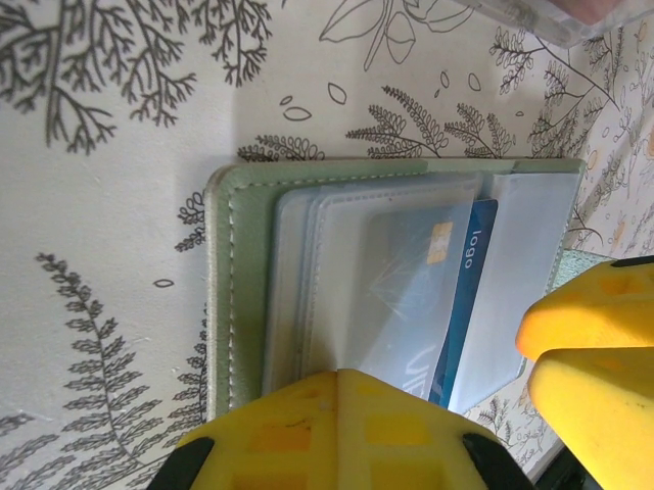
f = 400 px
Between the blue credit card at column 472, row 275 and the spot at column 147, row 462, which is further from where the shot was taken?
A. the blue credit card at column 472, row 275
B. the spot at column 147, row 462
A
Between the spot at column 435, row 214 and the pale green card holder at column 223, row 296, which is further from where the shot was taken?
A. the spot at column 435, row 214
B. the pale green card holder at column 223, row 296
A
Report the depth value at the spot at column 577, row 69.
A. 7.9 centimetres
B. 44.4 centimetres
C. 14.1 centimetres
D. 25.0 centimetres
C
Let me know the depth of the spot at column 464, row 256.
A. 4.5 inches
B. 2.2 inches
A
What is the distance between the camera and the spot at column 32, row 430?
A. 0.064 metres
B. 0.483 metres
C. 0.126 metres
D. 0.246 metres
A
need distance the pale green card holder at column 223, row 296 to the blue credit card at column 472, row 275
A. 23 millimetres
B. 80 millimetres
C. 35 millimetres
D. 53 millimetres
B
